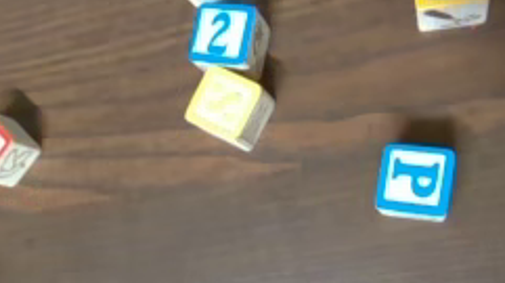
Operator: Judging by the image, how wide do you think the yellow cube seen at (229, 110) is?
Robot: 3.6 centimeters or so.
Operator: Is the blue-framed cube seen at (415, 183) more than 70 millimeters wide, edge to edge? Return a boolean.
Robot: False
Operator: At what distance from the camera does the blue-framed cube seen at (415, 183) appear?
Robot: The blue-framed cube seen at (415, 183) sits about 29.4 centimeters away.
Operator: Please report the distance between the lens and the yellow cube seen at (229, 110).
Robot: 33.0 centimeters or so.
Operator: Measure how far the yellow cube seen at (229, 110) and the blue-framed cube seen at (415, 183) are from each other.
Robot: Best guess: 9.4 centimeters.
